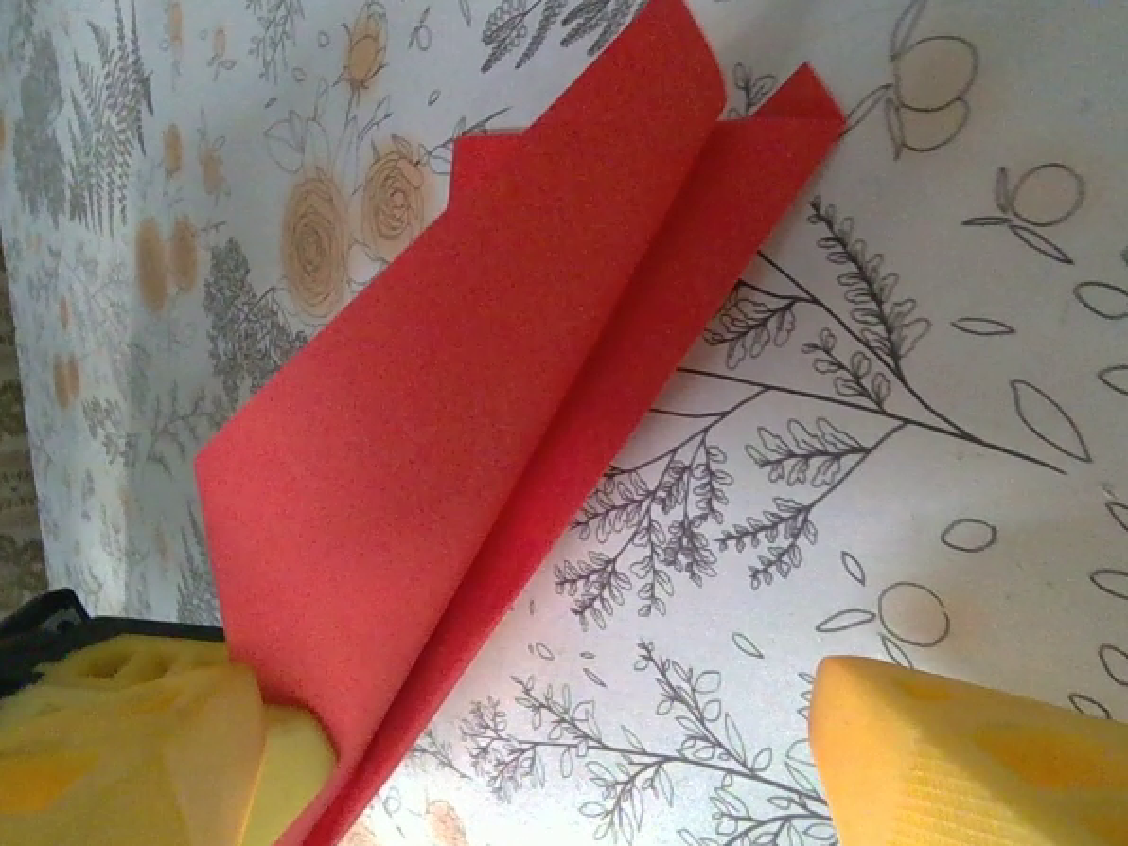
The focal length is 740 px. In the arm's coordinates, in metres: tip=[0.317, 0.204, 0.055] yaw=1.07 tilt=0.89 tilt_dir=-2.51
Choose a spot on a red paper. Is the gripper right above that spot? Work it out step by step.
Red paper: at (390, 491)
Where the gripper would land: (727, 611)
Gap right in the picture ≈ -0.039 m
Gap up in the picture ≈ 0.021 m
Picture right, in the arm's axes = (cos(yaw), sin(yaw)) = (cos(1.07), sin(1.07)) = (0.480, 0.877)
Picture up, in the arm's axes = (-sin(yaw), cos(yaw)) = (-0.877, 0.480)
Move = gap right * picture right + gap up * picture up = -0.039 * (0.480, 0.877) + 0.021 * (-0.877, 0.480) = (-0.037, -0.024) m
Target = tip + move = (0.317, 0.204) + (-0.037, -0.024) = (0.280, 0.180) m
Distance to move = sqrt((-0.037)^2 + (-0.024)^2) = 0.044 m
Lined up (within 0.02 m)? 0.044 >= 0.02, so no
